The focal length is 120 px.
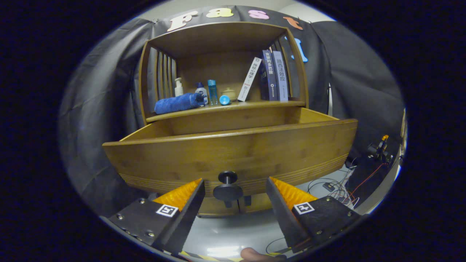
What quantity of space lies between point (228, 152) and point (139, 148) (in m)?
0.132

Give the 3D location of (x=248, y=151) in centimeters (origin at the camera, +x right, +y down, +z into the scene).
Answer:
(1.5, 2.1, 13.9)

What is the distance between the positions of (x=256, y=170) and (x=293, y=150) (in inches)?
2.25

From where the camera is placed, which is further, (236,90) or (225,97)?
(236,90)

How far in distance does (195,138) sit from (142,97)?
325mm

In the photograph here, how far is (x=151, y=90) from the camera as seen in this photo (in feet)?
1.904

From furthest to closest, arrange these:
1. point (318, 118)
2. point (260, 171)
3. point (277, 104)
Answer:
1. point (277, 104)
2. point (318, 118)
3. point (260, 171)

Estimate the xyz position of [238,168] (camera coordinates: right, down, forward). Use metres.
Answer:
(0.004, 0.047, 0.147)

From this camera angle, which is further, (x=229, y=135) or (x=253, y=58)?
(x=253, y=58)

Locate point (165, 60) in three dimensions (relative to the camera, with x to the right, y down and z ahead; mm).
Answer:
(-342, -422, 384)

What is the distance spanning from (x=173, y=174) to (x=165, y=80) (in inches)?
19.70

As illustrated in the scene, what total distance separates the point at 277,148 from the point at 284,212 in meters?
0.089

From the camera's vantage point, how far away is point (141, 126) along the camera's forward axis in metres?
0.588

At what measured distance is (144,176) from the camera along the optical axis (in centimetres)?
15.1

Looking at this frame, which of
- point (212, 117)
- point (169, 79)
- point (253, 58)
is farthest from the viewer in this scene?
point (253, 58)

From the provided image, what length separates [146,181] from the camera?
0.155m

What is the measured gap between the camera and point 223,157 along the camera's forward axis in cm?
14.0

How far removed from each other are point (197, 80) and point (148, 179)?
0.620 meters

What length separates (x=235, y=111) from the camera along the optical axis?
0.397 m

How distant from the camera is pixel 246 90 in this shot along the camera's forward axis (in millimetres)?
468

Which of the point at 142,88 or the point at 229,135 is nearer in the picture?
the point at 229,135

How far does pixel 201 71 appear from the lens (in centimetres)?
56.3

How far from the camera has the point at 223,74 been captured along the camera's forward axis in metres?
0.582
